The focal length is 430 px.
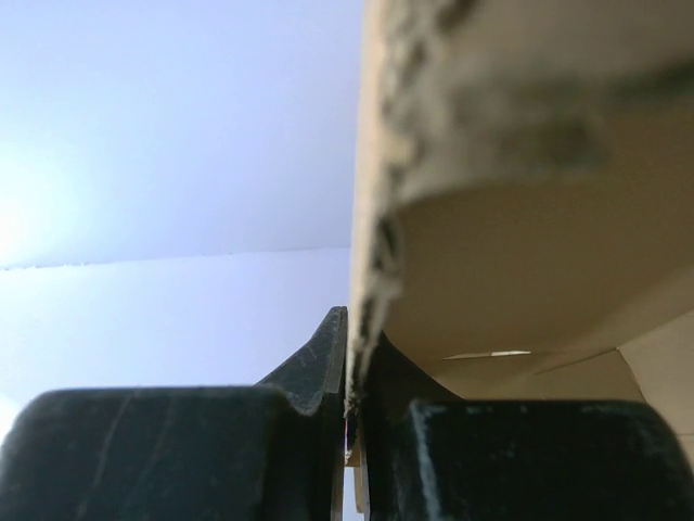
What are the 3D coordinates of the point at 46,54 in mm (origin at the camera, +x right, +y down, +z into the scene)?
(-353, -242, 481)

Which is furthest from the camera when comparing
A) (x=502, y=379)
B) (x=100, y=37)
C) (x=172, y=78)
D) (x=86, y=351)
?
(x=86, y=351)

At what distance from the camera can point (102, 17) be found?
45.3 centimetres

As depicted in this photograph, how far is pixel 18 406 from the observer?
726 mm

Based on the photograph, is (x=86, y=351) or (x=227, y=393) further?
(x=86, y=351)

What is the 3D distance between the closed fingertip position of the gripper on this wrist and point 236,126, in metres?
0.531

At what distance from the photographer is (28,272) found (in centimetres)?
84.4

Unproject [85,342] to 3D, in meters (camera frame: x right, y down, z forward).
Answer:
(-0.504, 0.140, 0.786)

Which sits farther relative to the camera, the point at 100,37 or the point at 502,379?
the point at 100,37

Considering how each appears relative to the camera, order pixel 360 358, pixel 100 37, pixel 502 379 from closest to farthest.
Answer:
1. pixel 360 358
2. pixel 502 379
3. pixel 100 37

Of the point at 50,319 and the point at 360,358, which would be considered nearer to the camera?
the point at 360,358

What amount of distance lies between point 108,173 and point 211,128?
0.631 ft

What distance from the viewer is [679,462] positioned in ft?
0.100

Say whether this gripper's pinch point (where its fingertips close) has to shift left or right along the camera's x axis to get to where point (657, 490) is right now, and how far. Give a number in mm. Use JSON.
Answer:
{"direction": "right", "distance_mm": 22}

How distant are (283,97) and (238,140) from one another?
4.10 inches

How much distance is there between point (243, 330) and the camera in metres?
0.819

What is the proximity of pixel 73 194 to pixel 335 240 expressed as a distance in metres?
0.471

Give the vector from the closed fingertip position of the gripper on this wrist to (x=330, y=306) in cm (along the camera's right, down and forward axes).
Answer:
(-4.9, 6.1, 70.5)

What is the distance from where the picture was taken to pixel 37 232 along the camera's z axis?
0.757 m

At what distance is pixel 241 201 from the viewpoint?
2.451 ft

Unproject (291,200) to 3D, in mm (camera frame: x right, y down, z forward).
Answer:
(-115, -120, 764)

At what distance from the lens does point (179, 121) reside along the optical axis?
583 millimetres

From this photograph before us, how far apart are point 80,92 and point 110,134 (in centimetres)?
6.9

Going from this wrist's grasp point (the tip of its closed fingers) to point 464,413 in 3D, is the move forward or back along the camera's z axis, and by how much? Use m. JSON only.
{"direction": "back", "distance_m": 0.117}

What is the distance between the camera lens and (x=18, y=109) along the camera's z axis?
0.539 meters

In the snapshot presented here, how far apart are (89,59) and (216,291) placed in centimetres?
46.7

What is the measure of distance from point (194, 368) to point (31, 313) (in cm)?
33.9
